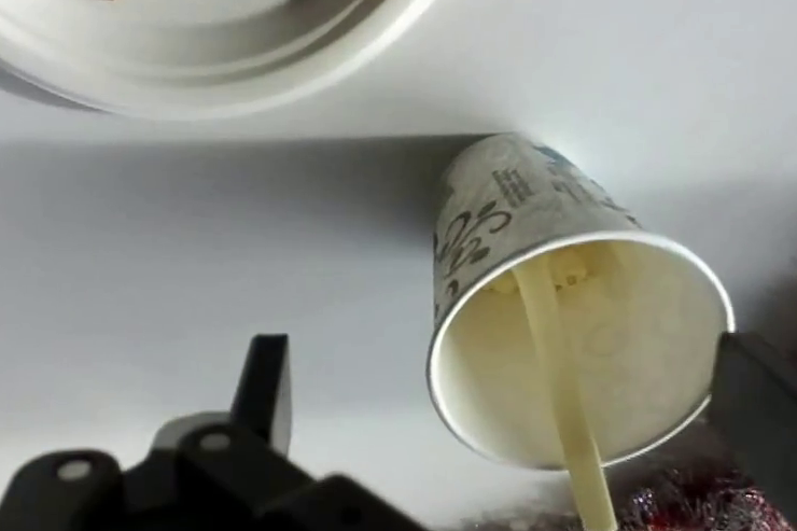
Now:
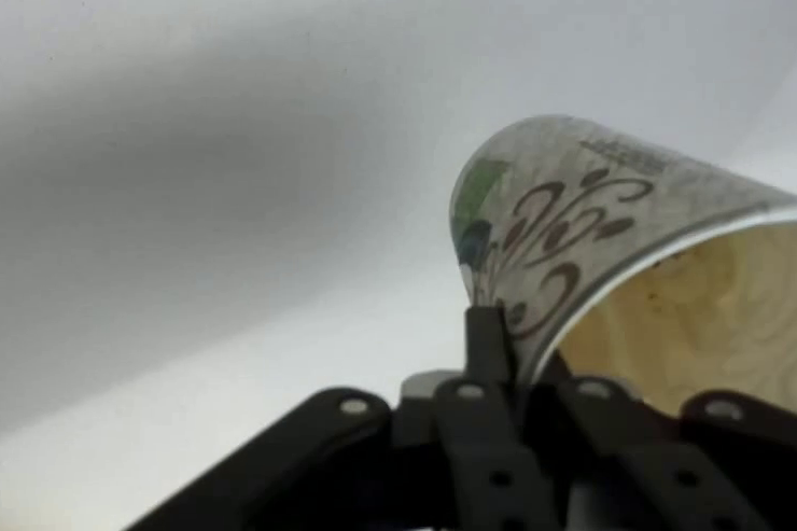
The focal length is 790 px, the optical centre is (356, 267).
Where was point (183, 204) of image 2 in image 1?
[93, 332]
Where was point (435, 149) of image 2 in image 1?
[299, 335]
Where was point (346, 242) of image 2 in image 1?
[216, 383]
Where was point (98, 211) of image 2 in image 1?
[25, 324]
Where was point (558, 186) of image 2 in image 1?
moved
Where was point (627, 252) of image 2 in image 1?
moved
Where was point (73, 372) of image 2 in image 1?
out of view
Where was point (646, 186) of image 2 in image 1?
moved
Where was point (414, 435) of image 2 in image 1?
on the gripper
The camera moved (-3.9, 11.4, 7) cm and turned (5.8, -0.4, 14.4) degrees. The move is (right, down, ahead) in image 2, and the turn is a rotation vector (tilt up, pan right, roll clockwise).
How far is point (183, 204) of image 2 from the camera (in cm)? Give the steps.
Same point in image 1: (93, 332)
Lens distortion: small
Without the rotation = (93, 332) rotated by (-5.8, 0.4, -14.4) degrees = (129, 477)
Parallax in y = 477 - 204 = 273 px
Pixels from centre = 477 - 267 = 210 px
Depth = (focal length * move down - pixels from centre * move ahead) / parallax = (790 * 11.4 - 210 * 7) / 273 = (9006 - 1470) / 273 = 7536 / 273 = 27.6 cm
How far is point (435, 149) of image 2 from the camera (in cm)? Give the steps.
Same point in image 1: (299, 335)
Lens distortion: small
Without the rotation = (299, 335) rotated by (-5.8, 0.4, -14.4) degrees = (333, 427)
Parallax in y = 427 - 149 = 278 px
Pixels from centre = 427 - 267 = 160 px
Depth = (focal length * move down - pixels from centre * move ahead) / parallax = (790 * 11.4 - 160 * 7) / 278 = (9006 - 1120) / 278 = 7886 / 278 = 28.4 cm
